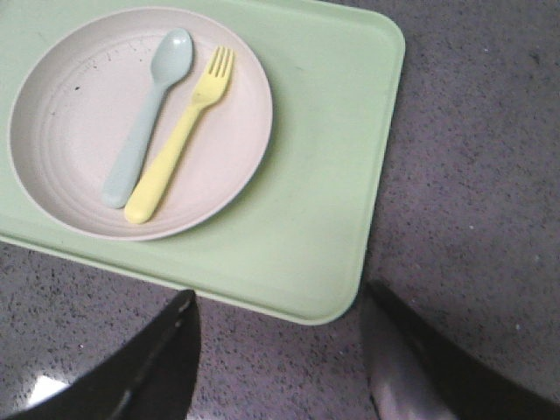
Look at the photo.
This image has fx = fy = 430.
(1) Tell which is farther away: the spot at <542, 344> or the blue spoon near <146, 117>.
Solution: the blue spoon near <146, 117>
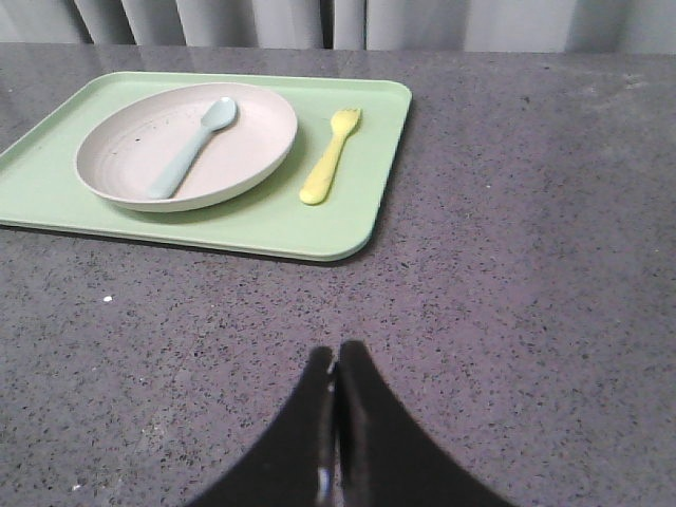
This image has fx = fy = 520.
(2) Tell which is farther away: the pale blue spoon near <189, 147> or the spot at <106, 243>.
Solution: the pale blue spoon near <189, 147>
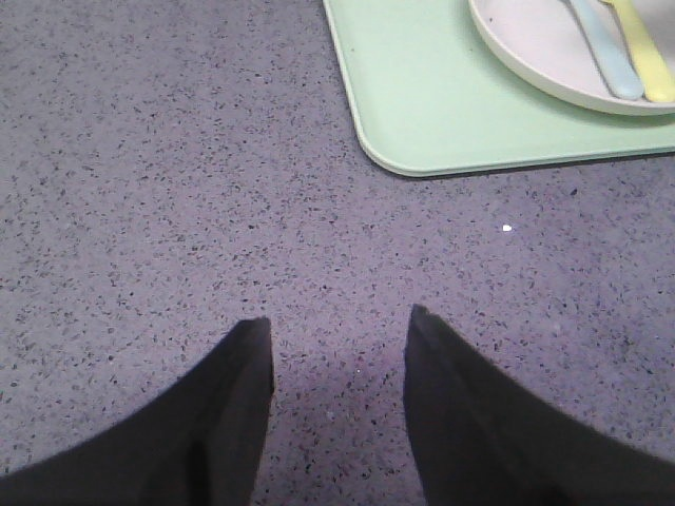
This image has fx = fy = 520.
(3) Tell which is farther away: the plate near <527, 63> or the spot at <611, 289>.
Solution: the plate near <527, 63>
